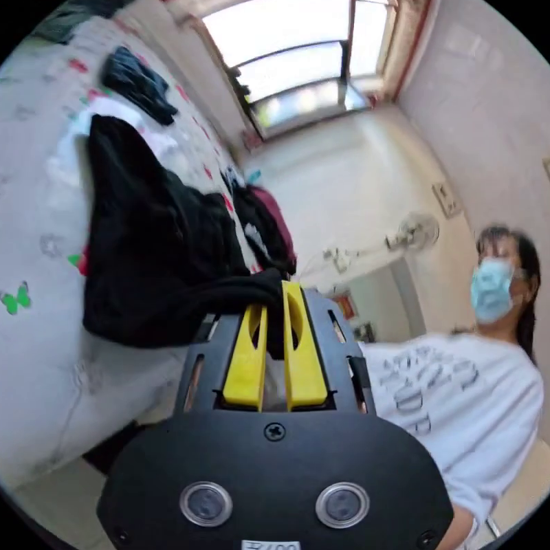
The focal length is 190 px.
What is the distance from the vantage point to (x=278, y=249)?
1140 mm

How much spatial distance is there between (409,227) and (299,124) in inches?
75.40

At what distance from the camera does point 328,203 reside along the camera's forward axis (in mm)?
2151

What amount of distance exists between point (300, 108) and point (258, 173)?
109.0 centimetres

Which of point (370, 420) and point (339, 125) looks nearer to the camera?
point (370, 420)

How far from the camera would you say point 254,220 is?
3.585 feet

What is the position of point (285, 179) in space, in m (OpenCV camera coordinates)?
(0.126, -1.178, 2.223)

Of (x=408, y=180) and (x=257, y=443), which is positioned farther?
(x=408, y=180)

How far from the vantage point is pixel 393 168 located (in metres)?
2.014

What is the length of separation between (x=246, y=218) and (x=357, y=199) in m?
1.630

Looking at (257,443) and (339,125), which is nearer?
(257,443)

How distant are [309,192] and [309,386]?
7.836 feet

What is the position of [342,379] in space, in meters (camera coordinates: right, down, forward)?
(0.026, 0.039, 0.065)

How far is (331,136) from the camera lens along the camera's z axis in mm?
2116

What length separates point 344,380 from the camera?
64 millimetres

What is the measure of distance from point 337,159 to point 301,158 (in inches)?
18.09

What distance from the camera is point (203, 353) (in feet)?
0.241

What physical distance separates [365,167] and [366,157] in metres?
0.164

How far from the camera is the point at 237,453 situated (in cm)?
3.9

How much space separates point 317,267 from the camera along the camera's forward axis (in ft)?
7.167

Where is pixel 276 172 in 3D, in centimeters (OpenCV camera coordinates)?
(0.8, -128.3, 223.8)
